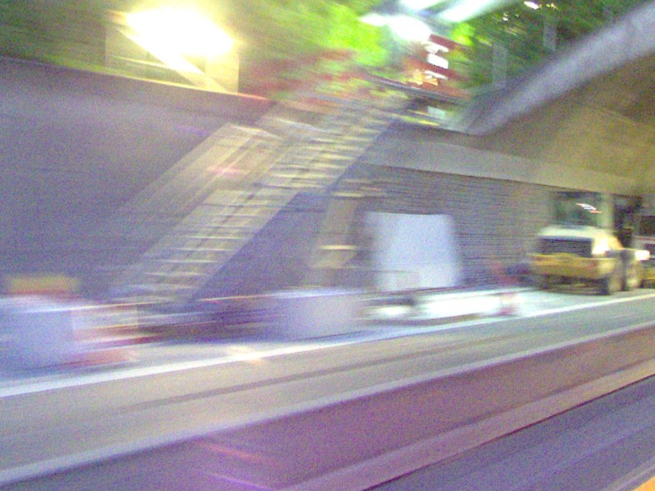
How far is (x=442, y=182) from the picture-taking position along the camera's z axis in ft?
63.1

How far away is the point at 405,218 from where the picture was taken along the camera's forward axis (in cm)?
1752

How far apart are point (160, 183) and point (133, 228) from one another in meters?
0.96

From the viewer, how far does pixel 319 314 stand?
9915mm

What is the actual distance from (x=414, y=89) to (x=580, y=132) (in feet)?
41.5

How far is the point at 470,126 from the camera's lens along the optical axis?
62.4ft

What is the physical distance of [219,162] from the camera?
12866mm

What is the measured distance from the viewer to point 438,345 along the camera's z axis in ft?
31.4

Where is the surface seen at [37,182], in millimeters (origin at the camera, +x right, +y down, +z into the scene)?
(-4537, -948, 10024)

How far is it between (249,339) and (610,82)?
16.8m

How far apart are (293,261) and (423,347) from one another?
5466 millimetres

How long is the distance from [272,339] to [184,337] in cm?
122

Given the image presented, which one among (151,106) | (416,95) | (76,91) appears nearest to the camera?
(76,91)

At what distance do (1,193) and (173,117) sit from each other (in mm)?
3379

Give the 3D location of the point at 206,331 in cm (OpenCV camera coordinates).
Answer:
(-179, 122, 988)

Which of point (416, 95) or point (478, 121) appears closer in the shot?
point (416, 95)

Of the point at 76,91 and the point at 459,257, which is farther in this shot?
the point at 459,257

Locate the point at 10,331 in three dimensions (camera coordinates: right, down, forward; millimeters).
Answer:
(-3713, 986, 7487)

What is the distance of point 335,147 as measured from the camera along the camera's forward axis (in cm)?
1264

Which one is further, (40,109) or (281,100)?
(281,100)

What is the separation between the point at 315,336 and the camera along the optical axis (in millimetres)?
9858

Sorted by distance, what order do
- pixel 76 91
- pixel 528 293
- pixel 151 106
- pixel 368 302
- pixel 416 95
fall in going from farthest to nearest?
1. pixel 528 293
2. pixel 416 95
3. pixel 368 302
4. pixel 151 106
5. pixel 76 91

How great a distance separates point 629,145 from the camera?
88.6 feet
